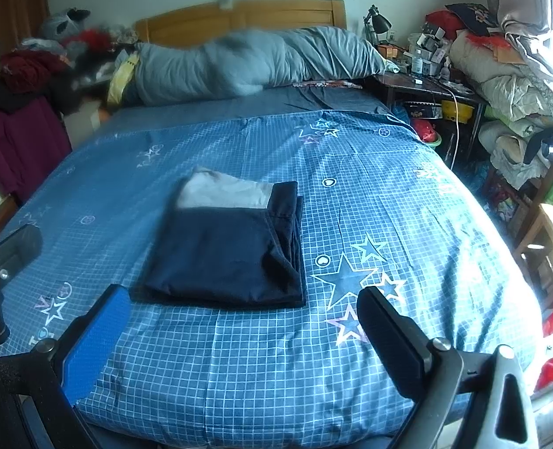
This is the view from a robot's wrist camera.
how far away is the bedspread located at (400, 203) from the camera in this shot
0.584 m
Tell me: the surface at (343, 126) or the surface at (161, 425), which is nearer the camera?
The surface at (161, 425)
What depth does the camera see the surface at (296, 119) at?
0.967 m
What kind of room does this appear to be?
A cluttered bedroom
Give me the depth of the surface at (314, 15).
1.383 m
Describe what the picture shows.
A folded dark navy and light grey piece of fabric lies on a bed with a blue grid-and-star patterned sheet, with gripper jaws in the foreground and piles of cloth and other items on both sides.
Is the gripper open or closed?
Open
